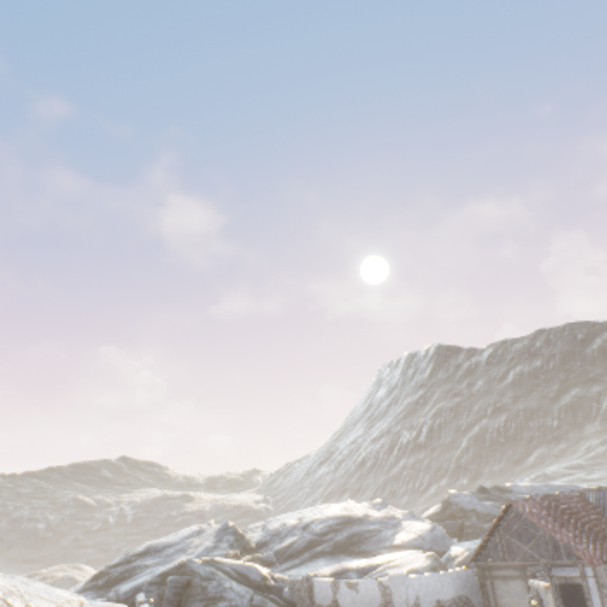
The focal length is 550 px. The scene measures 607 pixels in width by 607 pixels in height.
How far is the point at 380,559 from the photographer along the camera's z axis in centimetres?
3459

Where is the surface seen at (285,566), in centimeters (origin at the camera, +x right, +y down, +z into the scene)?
(-130, 1841, 3592)

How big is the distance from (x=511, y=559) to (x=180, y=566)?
17.9 m

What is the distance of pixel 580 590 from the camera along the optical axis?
28.3 metres

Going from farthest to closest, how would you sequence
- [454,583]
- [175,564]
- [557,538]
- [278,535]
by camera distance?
[278,535] → [175,564] → [454,583] → [557,538]

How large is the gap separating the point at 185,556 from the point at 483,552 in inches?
748

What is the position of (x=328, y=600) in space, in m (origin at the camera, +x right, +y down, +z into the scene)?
(1.26, 15.69, 27.03)

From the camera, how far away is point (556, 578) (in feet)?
79.0

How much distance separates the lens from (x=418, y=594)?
80.7ft

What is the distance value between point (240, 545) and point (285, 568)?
401 cm

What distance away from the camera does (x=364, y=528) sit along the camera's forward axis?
40.1m

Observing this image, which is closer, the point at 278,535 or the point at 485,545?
the point at 485,545

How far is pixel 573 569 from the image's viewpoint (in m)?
23.7

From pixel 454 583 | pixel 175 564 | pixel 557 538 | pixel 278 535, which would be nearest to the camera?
pixel 557 538

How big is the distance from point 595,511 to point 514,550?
614 cm

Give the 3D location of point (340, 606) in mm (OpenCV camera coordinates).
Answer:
(1841, 15582, 26405)

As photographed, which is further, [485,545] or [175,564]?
[175,564]

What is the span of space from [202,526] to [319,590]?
48.0 feet

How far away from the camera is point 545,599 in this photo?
18690 millimetres

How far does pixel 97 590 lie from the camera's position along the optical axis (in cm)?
3556

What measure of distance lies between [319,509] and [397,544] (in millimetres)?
8807

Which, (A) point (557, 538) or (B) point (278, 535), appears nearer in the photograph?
(A) point (557, 538)

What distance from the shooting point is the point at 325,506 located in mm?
45290
